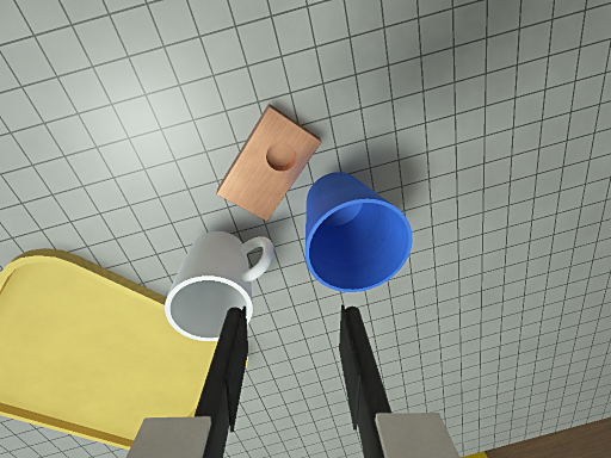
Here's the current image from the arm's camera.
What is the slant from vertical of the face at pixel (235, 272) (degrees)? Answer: about 4°
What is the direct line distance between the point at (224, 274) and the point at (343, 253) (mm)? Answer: about 114mm
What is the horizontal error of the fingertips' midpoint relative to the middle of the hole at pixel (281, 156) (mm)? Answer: about 13mm
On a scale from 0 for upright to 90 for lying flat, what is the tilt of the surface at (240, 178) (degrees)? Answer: about 90°
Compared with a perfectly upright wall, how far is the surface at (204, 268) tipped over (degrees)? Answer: about 2°
